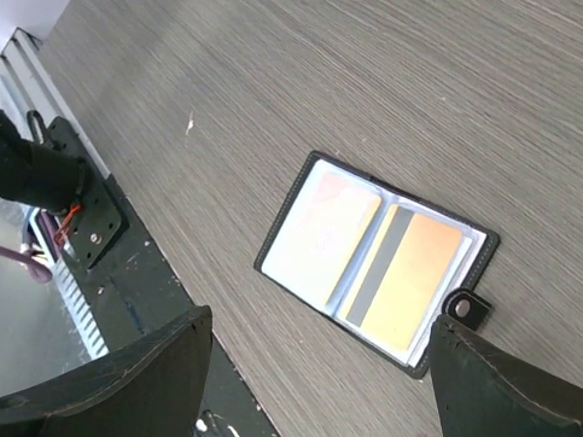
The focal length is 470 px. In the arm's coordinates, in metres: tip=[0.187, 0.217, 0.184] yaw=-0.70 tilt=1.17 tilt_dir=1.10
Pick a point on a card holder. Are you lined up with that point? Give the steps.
Card holder: pixel (368, 252)
Where the gripper would land if it went straight down: (452, 350)
Error right in the picture ≈ -0.051 m
Error up in the picture ≈ 0.065 m
Picture right, in the arm's axes = (cos(yaw), sin(yaw)) = (cos(-0.70), sin(-0.70)) = (0.765, -0.644)
Picture up, in the arm's axes = (-sin(yaw), cos(yaw)) = (0.644, 0.765)
Move = error right × picture right + error up × picture up = -0.051 × (0.765, -0.644) + 0.065 × (0.644, 0.765) = (0.003, 0.083) m
Target = tip + move = (0.187, 0.217) + (0.003, 0.083) = (0.190, 0.300) m
Distance to move = √(0.003² + 0.083²) = 0.083 m
Lined up (within 0.02 m)? 0.083 ≥ 0.02, so no
